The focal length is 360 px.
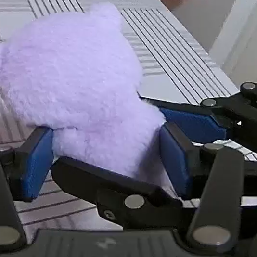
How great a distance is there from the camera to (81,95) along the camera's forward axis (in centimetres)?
15.4

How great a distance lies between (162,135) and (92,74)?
0.137 feet

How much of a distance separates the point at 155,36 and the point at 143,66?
0.252ft

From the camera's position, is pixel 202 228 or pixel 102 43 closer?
pixel 202 228

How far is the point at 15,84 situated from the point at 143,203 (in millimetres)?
82

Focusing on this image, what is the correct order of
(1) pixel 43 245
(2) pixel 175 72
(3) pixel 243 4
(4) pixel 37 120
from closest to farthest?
(1) pixel 43 245 < (4) pixel 37 120 < (2) pixel 175 72 < (3) pixel 243 4

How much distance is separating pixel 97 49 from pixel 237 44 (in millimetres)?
936

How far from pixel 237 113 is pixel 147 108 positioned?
1.78 inches

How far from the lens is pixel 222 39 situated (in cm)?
96.5

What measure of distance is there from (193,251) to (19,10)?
16.22 inches

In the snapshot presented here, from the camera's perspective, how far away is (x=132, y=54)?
179mm

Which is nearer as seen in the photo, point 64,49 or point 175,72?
point 64,49

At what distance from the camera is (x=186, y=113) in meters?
0.183

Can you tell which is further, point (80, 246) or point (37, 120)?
point (37, 120)

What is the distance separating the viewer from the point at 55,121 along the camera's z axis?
152 millimetres

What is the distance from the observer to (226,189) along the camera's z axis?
8.5cm

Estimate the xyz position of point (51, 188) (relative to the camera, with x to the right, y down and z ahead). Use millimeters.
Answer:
(-59, 48, 274)

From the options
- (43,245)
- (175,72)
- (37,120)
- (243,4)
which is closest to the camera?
(43,245)

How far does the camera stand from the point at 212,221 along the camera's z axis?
7.0cm

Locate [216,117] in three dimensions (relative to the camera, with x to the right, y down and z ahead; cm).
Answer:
(4.4, -0.4, 17.7)

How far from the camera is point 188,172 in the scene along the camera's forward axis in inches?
4.42

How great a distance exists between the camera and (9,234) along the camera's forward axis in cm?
6.3

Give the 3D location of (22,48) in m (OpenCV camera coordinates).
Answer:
(-0.050, -0.036, 0.159)
